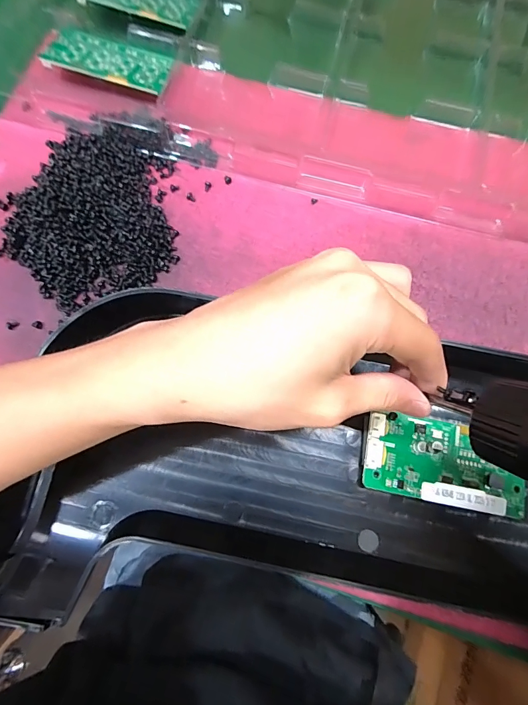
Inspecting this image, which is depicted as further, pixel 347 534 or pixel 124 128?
pixel 124 128

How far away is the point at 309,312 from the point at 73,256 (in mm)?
194

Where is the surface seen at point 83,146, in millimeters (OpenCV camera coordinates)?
(-131, -150, 275)

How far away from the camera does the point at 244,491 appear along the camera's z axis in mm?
229

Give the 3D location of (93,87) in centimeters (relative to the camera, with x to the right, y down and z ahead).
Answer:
(-13.2, -20.5, 29.3)

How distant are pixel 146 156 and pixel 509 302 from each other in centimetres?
28.1

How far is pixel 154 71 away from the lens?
0.949 feet

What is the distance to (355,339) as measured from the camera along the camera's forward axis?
0.137 m

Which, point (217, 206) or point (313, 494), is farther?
point (217, 206)

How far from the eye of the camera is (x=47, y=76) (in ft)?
0.959

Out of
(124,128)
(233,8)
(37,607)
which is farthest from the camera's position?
(233,8)

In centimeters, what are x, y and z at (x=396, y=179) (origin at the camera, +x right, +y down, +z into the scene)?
(9.7, -12.7, 27.8)

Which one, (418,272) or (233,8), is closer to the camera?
(418,272)

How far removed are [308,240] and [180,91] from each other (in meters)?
0.154

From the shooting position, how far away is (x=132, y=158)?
27.8 centimetres

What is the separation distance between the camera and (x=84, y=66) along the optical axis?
0.282 metres

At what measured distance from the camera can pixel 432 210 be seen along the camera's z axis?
0.272 m

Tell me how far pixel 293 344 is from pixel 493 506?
0.576ft

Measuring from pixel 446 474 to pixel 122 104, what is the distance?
0.349 meters

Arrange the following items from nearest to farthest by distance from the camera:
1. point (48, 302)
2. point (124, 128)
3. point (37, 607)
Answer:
point (37, 607), point (48, 302), point (124, 128)

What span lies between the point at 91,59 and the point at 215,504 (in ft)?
1.089

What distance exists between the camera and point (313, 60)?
1.078 feet

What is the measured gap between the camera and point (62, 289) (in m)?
0.255
